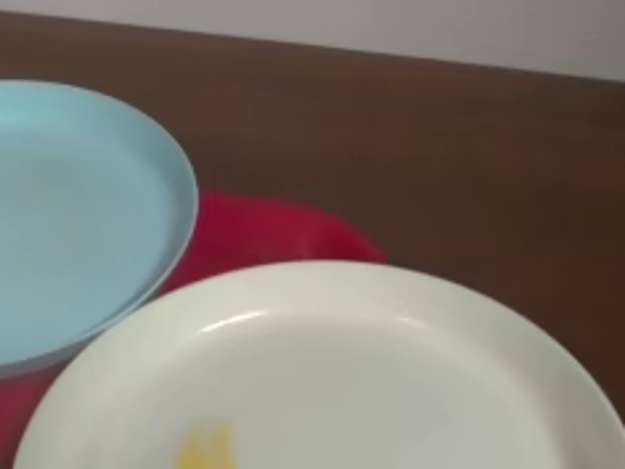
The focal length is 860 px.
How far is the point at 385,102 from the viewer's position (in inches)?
21.83

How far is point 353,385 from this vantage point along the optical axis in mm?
316

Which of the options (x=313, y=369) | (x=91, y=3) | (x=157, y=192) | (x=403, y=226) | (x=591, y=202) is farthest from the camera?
(x=91, y=3)

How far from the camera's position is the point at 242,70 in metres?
0.568

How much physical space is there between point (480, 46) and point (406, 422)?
38.1 cm

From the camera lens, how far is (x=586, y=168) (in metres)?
0.515

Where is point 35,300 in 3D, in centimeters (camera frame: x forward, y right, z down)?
(35.2, -11.5, 2.7)

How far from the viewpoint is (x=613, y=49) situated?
0.616 meters

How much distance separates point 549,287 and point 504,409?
125 millimetres

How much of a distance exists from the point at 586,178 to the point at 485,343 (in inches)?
8.61

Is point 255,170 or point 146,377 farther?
point 255,170

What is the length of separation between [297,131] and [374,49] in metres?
0.143

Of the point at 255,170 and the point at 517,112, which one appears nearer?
the point at 255,170

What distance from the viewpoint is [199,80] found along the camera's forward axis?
550 mm

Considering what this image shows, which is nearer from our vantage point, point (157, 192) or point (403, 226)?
point (157, 192)

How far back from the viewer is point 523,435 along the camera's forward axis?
0.296 m

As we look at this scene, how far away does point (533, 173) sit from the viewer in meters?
0.502

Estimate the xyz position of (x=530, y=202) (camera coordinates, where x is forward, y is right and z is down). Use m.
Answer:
(0.474, 0.116, -0.018)

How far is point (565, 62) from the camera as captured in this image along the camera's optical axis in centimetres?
62.2

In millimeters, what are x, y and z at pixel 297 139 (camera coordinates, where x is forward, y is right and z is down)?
(501, -9, -56)

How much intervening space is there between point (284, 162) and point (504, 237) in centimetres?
12.3

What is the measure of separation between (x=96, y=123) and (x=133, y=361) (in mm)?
155

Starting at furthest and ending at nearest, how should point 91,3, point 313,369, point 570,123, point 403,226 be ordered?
point 91,3, point 570,123, point 403,226, point 313,369
